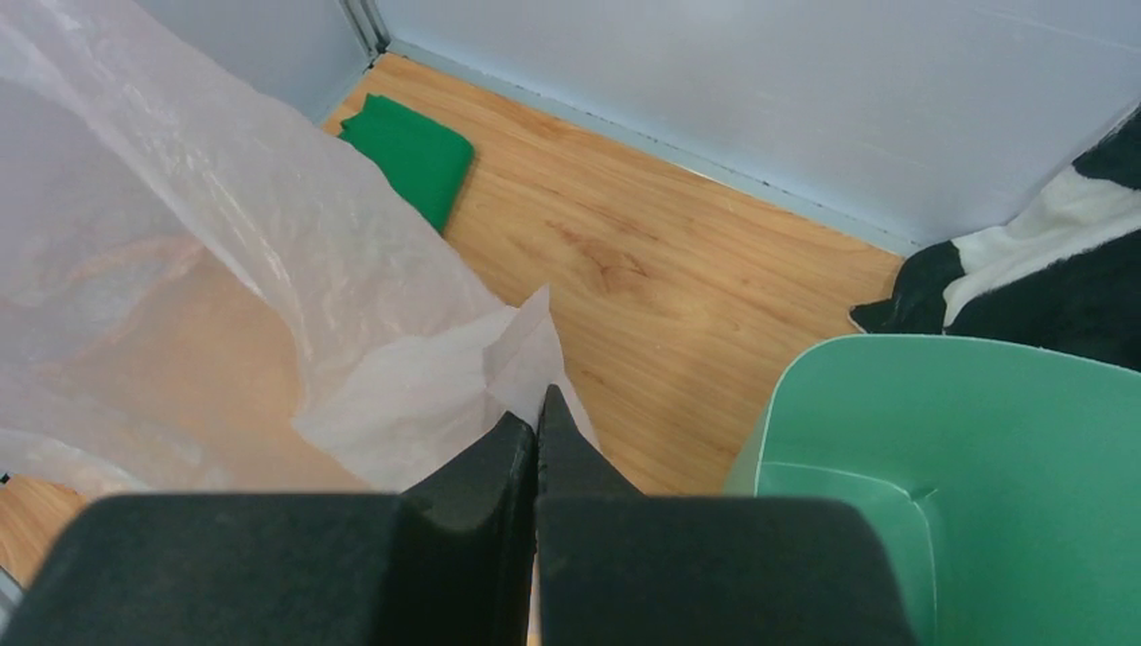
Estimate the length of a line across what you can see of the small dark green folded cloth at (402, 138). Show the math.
Physical size ≈ 15.6 cm
Opposite edges: (364, 102), (459, 192)
Size in the image = √((459 - 364)² + (192 - 102)²) = 131 px
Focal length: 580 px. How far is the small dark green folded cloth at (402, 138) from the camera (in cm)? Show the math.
Distance from the camera = focal length × physical size / size in the image = 580 × 15.6 / 131 = 69.1 cm
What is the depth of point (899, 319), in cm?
53.1
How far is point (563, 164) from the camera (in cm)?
66.7
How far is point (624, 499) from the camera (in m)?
0.034
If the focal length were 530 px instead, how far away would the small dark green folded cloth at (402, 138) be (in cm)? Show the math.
Distance from the camera = focal length × physical size / size in the image = 530 × 15.6 / 131 = 63.1 cm
